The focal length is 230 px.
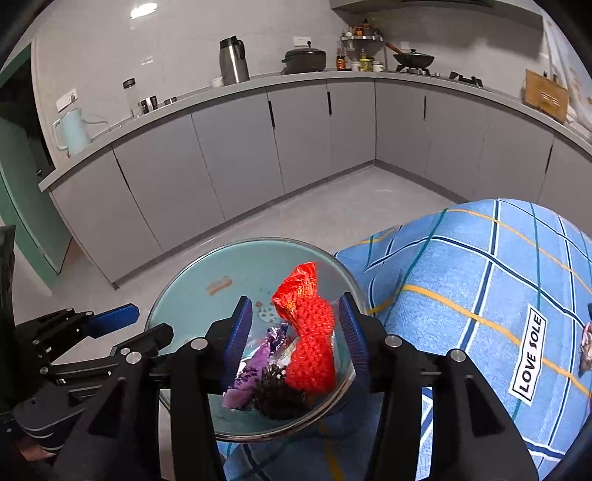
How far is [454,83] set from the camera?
779 millimetres

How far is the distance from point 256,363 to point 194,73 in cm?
166.3

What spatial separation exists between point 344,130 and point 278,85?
569mm

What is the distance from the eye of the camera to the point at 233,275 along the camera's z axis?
29.6 centimetres

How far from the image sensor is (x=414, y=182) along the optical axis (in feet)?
4.765

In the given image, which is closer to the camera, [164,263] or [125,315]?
[125,315]

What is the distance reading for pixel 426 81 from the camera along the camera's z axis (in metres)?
0.921

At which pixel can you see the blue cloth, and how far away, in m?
(480,266), 0.170 m

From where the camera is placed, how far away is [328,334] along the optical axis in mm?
190

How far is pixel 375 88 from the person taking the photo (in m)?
1.271

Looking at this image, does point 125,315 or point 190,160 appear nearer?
point 125,315

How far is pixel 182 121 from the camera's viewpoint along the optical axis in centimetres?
82.7

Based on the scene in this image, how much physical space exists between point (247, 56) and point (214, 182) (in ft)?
3.432

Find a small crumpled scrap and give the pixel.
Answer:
[586,348]

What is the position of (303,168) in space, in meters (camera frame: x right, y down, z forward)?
(0.064, -0.454, 1.356)

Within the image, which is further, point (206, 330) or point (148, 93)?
point (148, 93)

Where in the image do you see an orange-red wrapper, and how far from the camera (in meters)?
[298,285], 0.249 meters

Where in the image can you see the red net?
[313,348]

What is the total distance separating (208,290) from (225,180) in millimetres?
950

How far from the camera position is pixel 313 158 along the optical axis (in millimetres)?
1353

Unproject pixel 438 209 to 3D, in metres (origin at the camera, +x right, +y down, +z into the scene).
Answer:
(0.907, -0.204, 1.204)
